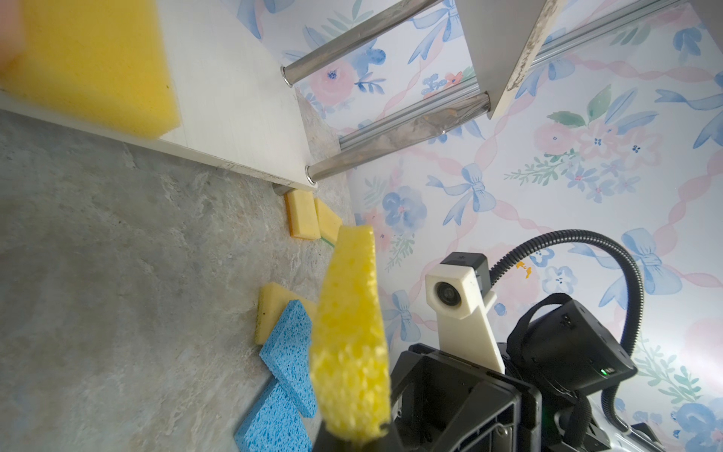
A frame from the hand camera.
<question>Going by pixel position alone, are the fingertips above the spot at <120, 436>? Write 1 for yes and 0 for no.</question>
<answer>1</answer>
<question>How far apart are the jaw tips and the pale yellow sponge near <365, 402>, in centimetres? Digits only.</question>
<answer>3.2</answer>
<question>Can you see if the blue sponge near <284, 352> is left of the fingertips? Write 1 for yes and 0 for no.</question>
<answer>1</answer>
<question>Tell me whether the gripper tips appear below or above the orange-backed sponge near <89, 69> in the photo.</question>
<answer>below</answer>
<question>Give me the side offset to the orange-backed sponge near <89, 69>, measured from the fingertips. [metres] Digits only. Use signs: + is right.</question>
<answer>-0.135</answer>
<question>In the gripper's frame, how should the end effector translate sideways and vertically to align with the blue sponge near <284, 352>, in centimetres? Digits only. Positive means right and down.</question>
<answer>(-7.9, 15.9)</answer>
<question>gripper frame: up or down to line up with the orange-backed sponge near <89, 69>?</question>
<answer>up</answer>
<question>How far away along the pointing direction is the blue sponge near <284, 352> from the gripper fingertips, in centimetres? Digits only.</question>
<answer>14.3</answer>
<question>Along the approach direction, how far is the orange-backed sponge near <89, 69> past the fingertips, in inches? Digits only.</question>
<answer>3.6</answer>
